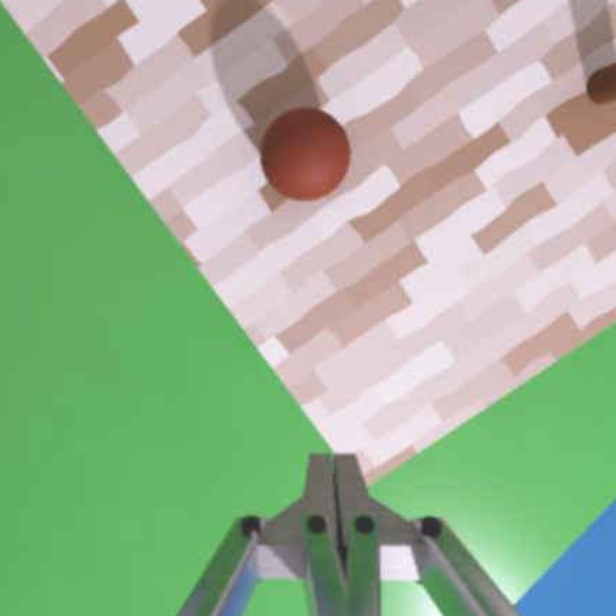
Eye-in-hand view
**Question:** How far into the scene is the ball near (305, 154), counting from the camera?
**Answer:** 9in, roughly.

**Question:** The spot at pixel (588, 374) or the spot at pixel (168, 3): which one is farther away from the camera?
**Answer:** The spot at pixel (588, 374), by depth.

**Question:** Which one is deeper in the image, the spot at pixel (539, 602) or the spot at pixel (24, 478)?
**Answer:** The spot at pixel (539, 602) lies farther out.

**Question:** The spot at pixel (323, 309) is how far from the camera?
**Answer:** 11in, roughly.

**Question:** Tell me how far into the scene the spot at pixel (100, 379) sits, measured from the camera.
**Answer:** 11in, roughly.

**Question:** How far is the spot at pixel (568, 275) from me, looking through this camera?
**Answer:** Close to 11in.

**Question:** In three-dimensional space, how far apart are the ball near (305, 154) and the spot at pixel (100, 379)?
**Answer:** ~6in

